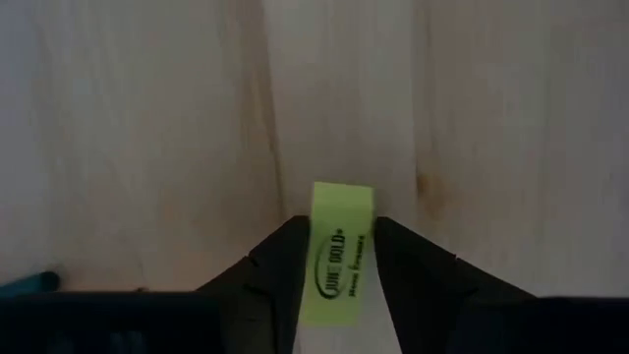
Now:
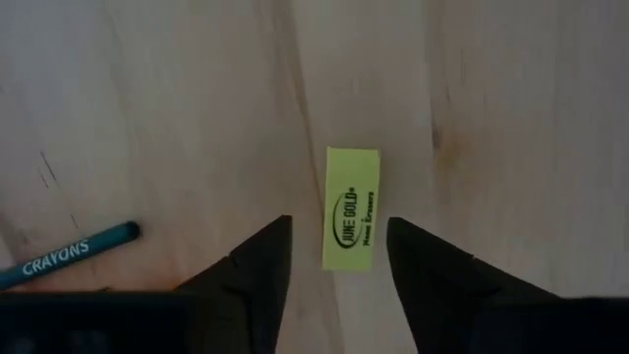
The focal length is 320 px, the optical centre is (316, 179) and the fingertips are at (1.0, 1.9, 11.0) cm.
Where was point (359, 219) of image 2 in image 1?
[346, 265]
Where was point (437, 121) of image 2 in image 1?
[422, 169]
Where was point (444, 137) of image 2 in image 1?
[429, 185]
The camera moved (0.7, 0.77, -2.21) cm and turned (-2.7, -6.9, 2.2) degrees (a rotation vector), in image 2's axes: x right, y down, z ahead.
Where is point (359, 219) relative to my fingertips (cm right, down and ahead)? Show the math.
Match in image 1: (346, 265)
Lens distortion: small
Without the rotation = (346, 265) rotated by (2.7, 6.9, -2.2) degrees = (388, 249)
Disparity in y = 249 − 219 = 30 px
Pixels from centre = 249 − 179 = 70 px
Depth = (focal length × move down − pixels from centre × move ahead) / disparity = (320 × 0.77 − 70 × (-2.21)) / 30 = (246.4 − (-154.7)) / 30 = 401.1 / 30 = 13.4 cm
Right of the camera = (x − centre x) × depth / focal length = (359 − 316) × 13.4 / 320 = 1.8 cm
Down from the camera = (y − centre y) × depth / focal length = (219 − 179) × 13.4 / 320 = 1.7 cm
Offset = (right, down, depth) − fingertips = (1.8, 1.7, 13.4) − (1.0, 1.9, 11.0) = (0.8, -0.2, 2.4) cm
Would the fingertips close on that exact spot? no
